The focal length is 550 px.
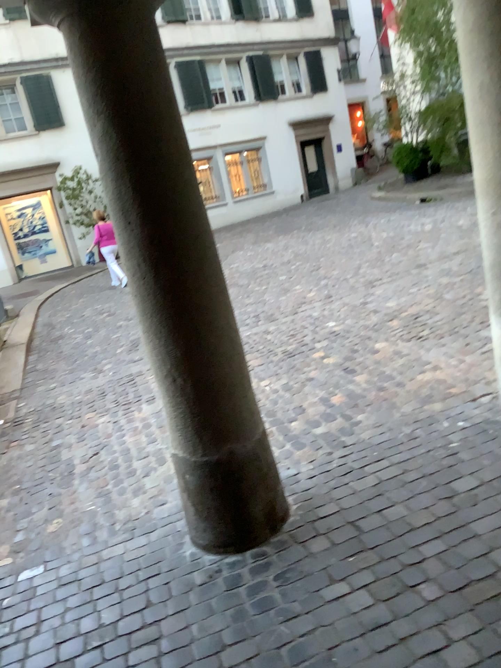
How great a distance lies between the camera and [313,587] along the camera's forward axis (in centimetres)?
193

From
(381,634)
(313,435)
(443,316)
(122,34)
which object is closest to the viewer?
(381,634)

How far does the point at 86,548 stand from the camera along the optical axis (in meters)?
2.55

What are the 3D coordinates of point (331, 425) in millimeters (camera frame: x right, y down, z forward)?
(467, 561, 3141)

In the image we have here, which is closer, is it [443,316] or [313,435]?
[313,435]

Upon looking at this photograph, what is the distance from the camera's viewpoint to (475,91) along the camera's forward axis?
245cm

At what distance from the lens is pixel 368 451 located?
2754mm

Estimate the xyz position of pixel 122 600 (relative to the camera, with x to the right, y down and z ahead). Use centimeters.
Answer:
(-48, 105, 211)

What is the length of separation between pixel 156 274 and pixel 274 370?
2.39 meters

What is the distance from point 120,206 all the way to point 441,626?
1.71 m

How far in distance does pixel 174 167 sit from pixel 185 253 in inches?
12.2

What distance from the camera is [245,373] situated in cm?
221

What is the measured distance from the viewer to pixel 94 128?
1.96m

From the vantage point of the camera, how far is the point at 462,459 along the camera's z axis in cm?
249

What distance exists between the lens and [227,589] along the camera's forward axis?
2.03 metres

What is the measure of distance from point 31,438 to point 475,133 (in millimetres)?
3654

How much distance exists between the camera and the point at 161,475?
3117 mm

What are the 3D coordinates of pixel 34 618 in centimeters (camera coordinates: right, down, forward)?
(-84, 113, 214)

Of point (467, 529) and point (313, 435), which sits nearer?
point (467, 529)

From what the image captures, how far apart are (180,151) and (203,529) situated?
4.93 ft

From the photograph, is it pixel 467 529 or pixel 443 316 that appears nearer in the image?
pixel 467 529

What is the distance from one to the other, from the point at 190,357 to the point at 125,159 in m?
0.75

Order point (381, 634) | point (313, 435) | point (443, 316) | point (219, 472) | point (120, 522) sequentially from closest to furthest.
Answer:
point (381, 634), point (219, 472), point (120, 522), point (313, 435), point (443, 316)
